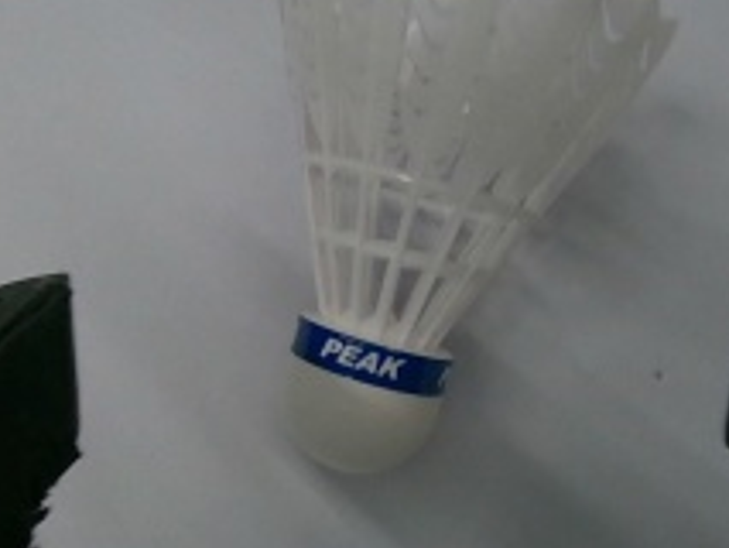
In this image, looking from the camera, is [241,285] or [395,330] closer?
[395,330]

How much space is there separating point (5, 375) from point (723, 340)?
0.352ft

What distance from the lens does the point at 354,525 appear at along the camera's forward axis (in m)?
0.125

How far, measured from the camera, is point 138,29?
15.8cm

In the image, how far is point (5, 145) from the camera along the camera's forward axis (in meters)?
0.156

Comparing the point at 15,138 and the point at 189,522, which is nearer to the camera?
the point at 189,522

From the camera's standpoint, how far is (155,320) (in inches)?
5.52

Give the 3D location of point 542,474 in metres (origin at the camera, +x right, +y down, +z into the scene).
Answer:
(0.029, 0.032, 0.123)

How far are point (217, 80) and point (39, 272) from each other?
5.3 cm

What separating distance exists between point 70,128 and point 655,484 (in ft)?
0.428

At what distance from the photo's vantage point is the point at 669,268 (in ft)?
0.420

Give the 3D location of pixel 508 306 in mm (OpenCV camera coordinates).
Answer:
(25, 6, 131)

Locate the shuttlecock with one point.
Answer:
(426,234)

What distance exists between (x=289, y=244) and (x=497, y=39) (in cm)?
5.9

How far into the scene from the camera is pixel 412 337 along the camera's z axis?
111mm

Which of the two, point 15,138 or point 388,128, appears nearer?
point 388,128

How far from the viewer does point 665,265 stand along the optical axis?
0.128 meters

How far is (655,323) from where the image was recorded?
0.126 metres
